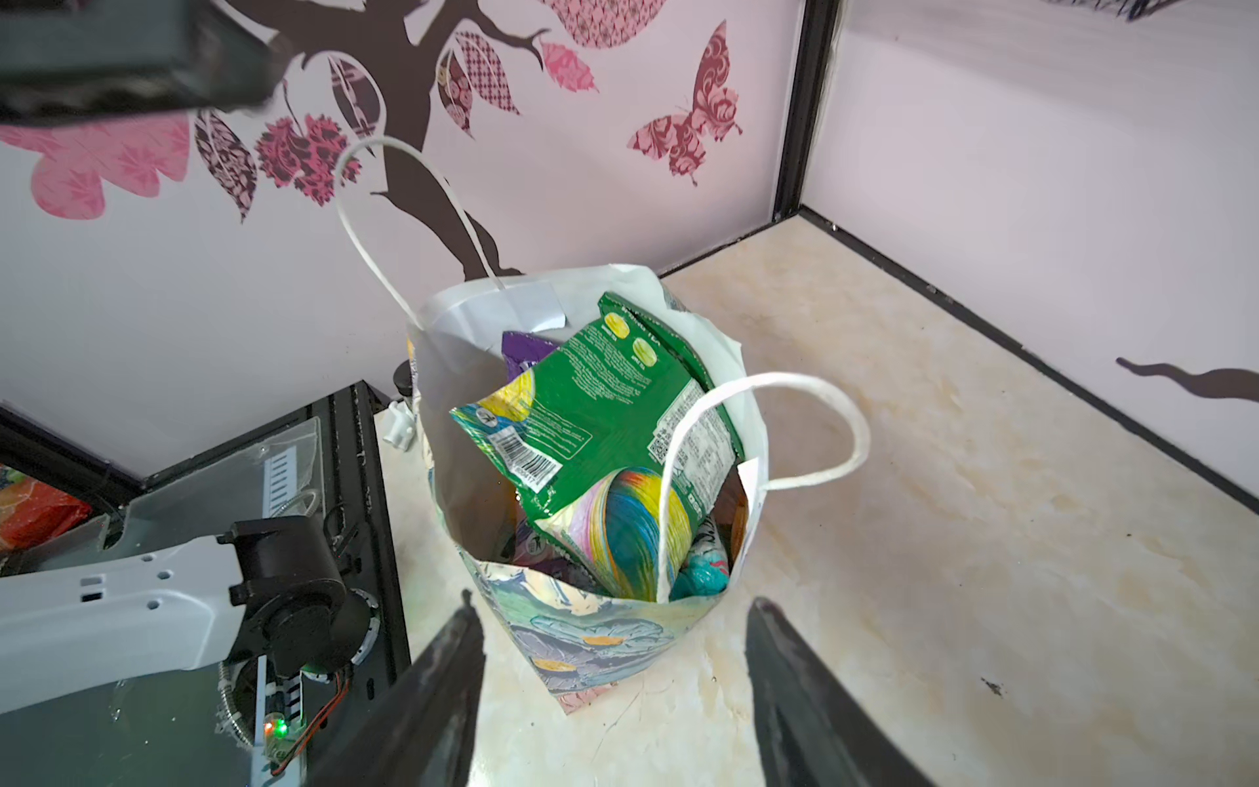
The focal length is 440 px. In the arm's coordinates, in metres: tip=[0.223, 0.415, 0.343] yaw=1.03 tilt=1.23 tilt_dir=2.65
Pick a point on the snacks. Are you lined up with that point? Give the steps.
Snacks: at (600, 424)
Going straight down, the gripper lands at: (659, 762)
Offset right in the image: about -0.014 m
Offset up in the image: about 0.116 m
Image right, in the arm's axes = (cos(yaw), sin(yaw)) = (cos(1.03), sin(1.03)) = (0.515, 0.857)
Image up, in the arm's axes = (-sin(yaw), cos(yaw)) = (-0.857, 0.515)
Move = offset right * image right + offset up * image up = -0.014 * (0.515, 0.857) + 0.116 * (-0.857, 0.515) = (-0.107, 0.048) m
Target = tip + move = (0.223, 0.415) + (-0.107, 0.048) = (0.116, 0.463) m
Length of the move = sqrt((-0.107)^2 + 0.048^2) = 0.117 m
Lined up (within 0.02 m)? 0.117 >= 0.02, so no
